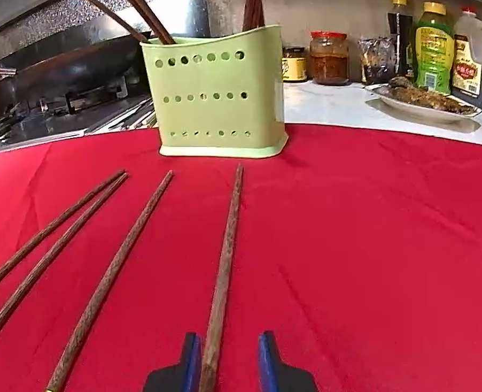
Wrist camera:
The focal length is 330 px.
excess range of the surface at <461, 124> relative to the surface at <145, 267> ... 10.9 inches
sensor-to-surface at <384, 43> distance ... 26.2 inches
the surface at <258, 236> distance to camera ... 8.7 inches
